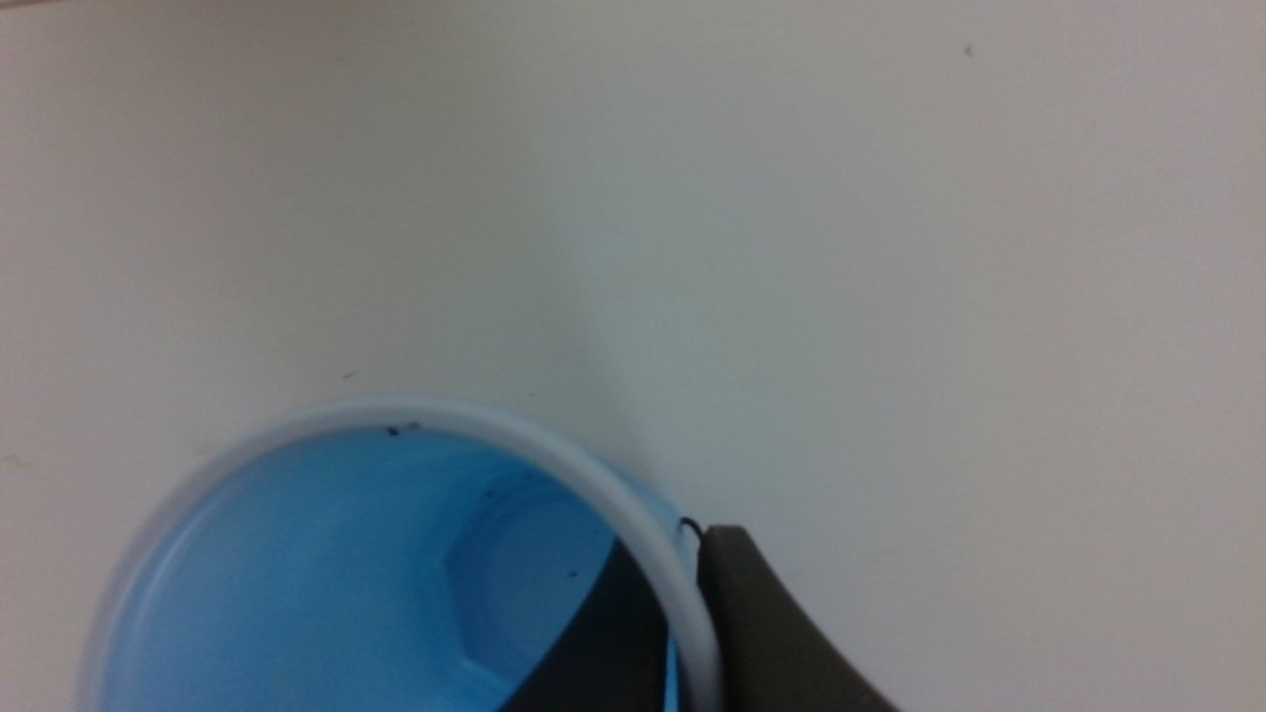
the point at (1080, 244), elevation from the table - 0.0cm
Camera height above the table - 17.7cm
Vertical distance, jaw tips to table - 5.7cm
